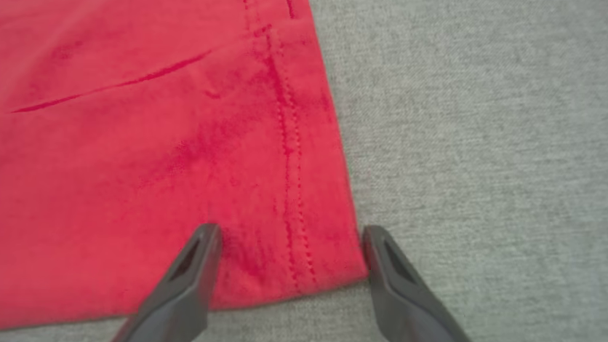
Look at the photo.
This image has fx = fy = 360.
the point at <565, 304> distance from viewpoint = 3.7 in
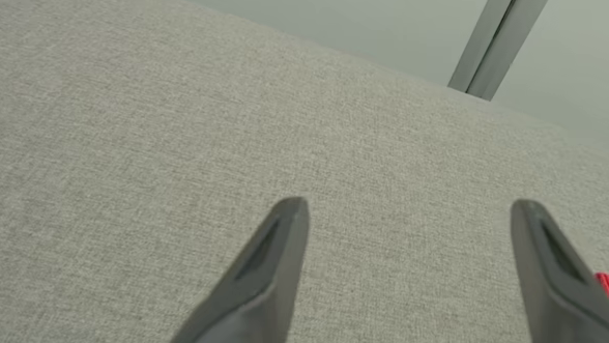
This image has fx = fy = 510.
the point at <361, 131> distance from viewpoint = 12.8 in
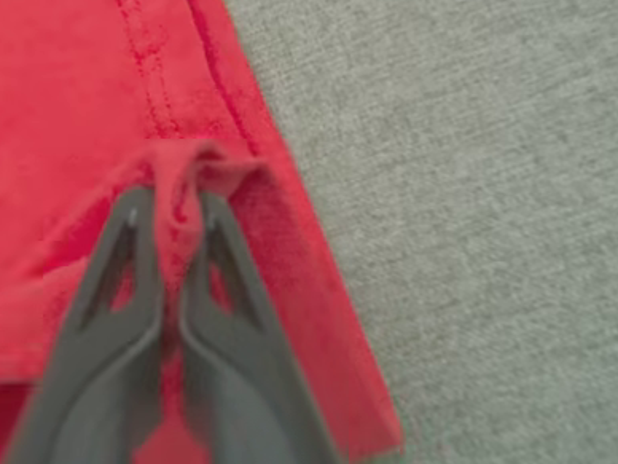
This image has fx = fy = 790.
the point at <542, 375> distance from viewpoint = 5.6 in
